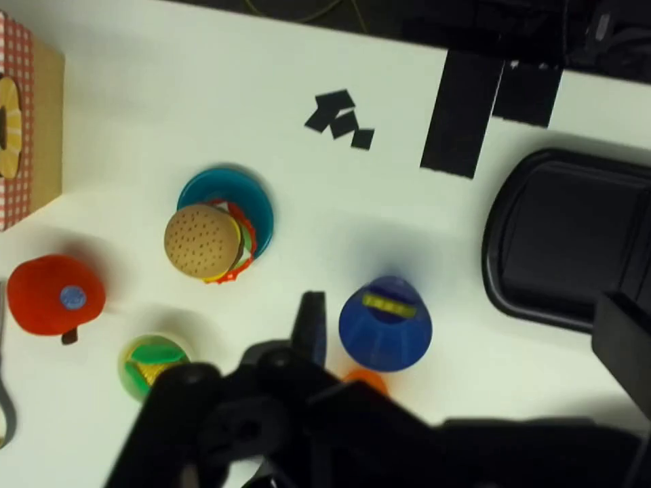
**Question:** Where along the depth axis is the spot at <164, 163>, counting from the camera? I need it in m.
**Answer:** 0.510 metres

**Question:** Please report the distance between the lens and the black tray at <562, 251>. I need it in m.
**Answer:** 0.440 metres

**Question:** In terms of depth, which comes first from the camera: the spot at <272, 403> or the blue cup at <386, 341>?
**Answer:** the spot at <272, 403>

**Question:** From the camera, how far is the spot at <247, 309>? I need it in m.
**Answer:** 0.518 metres

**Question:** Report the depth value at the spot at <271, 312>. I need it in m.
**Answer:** 0.513 metres

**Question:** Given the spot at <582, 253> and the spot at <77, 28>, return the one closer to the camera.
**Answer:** the spot at <582, 253>

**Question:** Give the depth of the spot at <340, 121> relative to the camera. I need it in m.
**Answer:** 0.467 metres

